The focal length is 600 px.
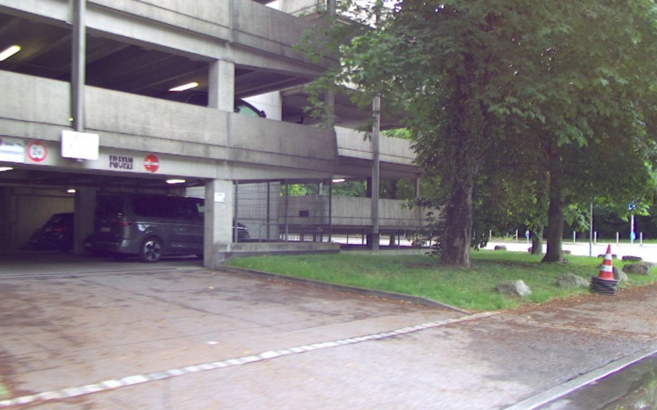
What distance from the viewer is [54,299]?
8.71m

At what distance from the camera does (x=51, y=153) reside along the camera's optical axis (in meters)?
11.4

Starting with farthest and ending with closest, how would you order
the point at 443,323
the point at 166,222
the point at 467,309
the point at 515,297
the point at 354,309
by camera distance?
the point at 166,222
the point at 515,297
the point at 467,309
the point at 354,309
the point at 443,323

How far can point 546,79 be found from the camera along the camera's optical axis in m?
11.0

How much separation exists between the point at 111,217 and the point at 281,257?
494cm

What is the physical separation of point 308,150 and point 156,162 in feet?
15.9

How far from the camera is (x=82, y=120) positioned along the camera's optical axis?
11.6 metres

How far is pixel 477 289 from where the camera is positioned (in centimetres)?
1172

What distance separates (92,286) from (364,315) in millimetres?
4837

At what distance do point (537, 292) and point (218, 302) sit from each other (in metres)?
6.15

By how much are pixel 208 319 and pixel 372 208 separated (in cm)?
1979

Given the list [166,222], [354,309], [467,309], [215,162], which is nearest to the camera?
[354,309]

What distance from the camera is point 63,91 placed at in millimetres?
11484

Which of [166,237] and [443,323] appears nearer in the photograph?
[443,323]

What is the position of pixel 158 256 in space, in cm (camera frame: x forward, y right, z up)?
(1632, -476, -138)

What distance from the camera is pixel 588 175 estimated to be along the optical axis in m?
18.0

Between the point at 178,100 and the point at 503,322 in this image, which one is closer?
the point at 503,322

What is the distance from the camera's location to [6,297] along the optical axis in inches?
339

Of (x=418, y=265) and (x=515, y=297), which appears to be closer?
(x=515, y=297)

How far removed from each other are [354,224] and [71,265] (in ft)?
47.1

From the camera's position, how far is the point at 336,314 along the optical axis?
28.9ft

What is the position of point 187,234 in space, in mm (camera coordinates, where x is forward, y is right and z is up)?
(17111, -4129, -812)

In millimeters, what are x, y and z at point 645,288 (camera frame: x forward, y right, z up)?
(14636, 7093, -1842)
